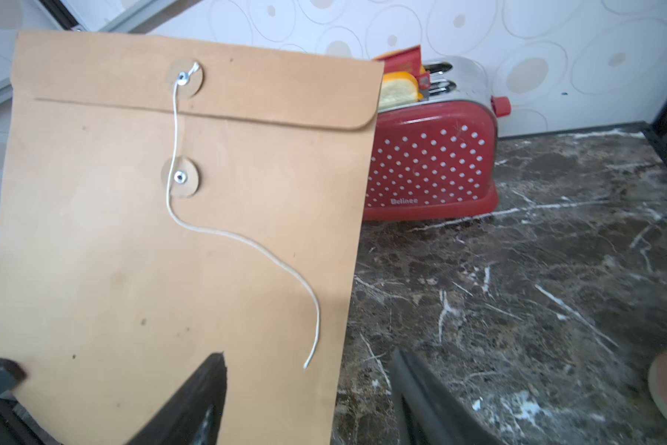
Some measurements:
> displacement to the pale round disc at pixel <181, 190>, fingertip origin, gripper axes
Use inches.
left 3.3; up 1.3; forward 3.4
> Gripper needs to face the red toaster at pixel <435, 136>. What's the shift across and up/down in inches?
right 6.6; up 1.3
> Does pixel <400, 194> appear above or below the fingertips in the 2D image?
above
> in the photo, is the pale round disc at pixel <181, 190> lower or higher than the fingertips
higher
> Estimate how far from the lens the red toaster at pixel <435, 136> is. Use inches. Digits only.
13.2
